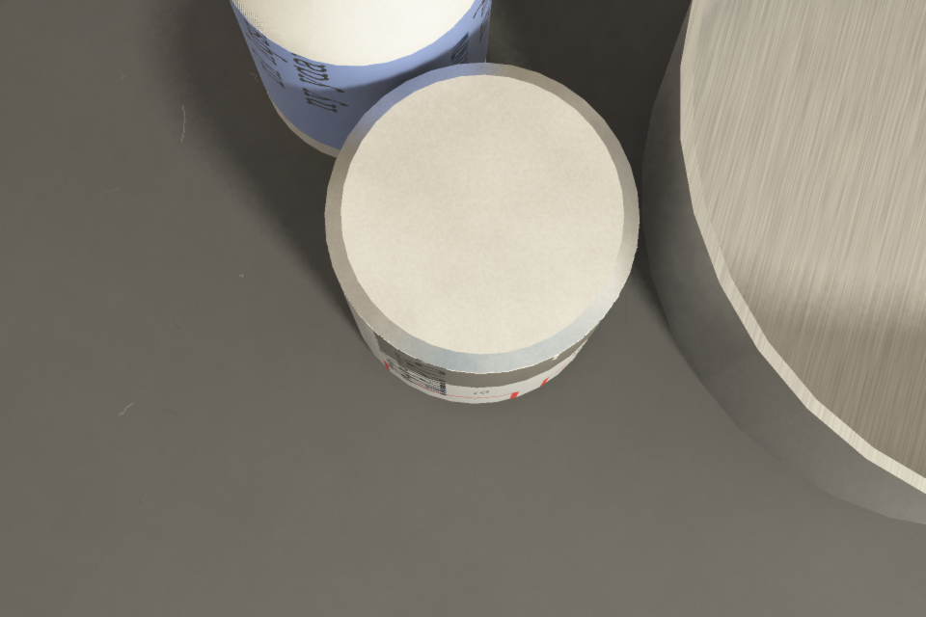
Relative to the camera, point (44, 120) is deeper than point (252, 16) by one hundred twenty-five millimetres.
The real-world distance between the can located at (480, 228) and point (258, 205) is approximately one hundred twenty-nine millimetres.
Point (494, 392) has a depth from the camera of five hundred millimetres.
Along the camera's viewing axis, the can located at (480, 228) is four hundred thirty-six millimetres out.
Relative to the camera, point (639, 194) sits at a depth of five hundred forty-nine millimetres.
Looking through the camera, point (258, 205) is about five hundred forty-eight millimetres away.
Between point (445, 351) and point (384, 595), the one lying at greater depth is point (384, 595).
